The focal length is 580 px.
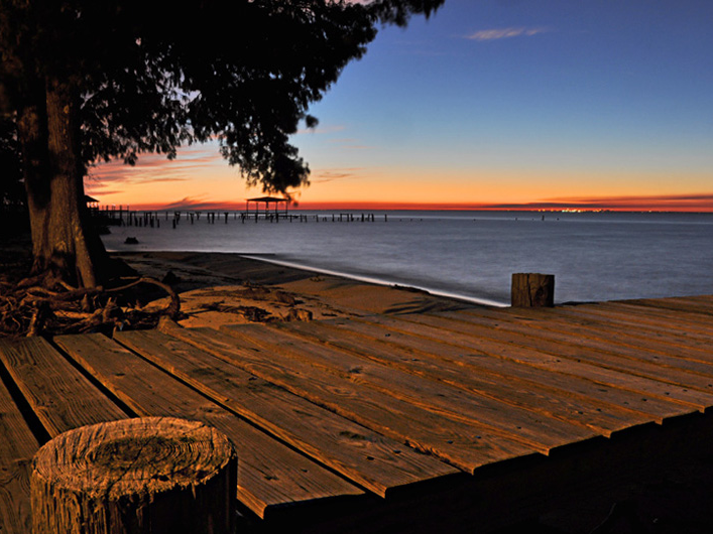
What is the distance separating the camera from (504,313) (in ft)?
18.8

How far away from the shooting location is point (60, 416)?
2.60 m

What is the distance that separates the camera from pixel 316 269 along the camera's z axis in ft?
85.2

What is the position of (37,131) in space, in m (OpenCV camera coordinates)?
(-6.71, -2.85, 12.19)

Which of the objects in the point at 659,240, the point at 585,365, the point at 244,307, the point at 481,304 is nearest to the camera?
the point at 585,365

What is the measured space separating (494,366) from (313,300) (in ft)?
33.0

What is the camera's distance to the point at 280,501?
1795 mm

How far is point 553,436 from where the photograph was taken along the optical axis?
93.7 inches

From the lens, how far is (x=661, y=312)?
241 inches

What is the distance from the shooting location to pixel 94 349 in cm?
392

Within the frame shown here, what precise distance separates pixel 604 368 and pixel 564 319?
1919mm

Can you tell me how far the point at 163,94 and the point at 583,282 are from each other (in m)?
20.0

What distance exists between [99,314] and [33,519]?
5987 mm

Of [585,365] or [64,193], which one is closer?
[585,365]

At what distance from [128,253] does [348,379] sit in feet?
90.6

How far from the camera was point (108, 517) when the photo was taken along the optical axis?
1.18 m

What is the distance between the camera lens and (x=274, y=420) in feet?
8.26

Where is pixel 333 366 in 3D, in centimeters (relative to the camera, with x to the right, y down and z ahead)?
(-14, 60, 349)

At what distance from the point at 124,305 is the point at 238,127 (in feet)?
17.5

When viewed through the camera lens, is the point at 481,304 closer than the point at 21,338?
No

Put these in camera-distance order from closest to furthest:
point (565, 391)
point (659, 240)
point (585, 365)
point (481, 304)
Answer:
point (565, 391) → point (585, 365) → point (481, 304) → point (659, 240)

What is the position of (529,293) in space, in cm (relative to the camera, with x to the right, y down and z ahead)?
(190, 29, 630)
